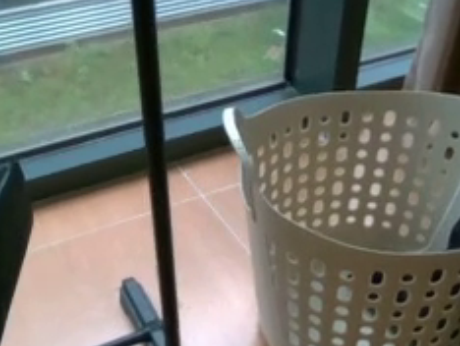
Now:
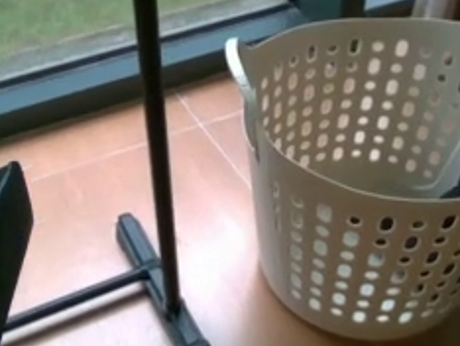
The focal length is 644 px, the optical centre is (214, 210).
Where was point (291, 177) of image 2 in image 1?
[287, 235]
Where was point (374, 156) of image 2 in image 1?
[368, 221]
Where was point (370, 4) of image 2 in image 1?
[361, 83]
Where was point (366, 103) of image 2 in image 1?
[359, 170]
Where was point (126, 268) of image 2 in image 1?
[129, 330]
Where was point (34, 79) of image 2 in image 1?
[44, 153]
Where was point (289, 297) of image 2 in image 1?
out of view
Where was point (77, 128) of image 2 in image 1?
[84, 199]
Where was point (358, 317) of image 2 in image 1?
out of view
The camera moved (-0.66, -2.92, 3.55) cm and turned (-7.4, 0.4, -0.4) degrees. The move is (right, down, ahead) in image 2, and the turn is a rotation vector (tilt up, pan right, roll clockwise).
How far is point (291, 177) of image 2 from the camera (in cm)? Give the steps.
Match in image 1: (287, 235)
Lens distortion: small
Corrected for the turn = (287, 235) rotated by (7.4, -0.4, 0.4) degrees = (283, 152)
Parallax in y = 152 - 177 = -25 px
Pixels from centre = 152 - 210 = -58 px
Depth = (focal length · move down - pixels from centre · move ahead) / parallax = (644 · (-2.92) - (-58) · 3.55) / (-25) = (-1880.48 - (-205.9)) / (-25) = -1674.58 / (-25) = 67.0 cm
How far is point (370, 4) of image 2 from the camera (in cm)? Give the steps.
Match in image 1: (361, 83)
Lens distortion: small
Corrected for the turn = (361, 83) rotated by (7.4, -0.4, 0.4) degrees = (363, -5)
Parallax in y = -5 - 4 = -9 px, too small to triangulate
Depth by eye ≈ 128.8 cm
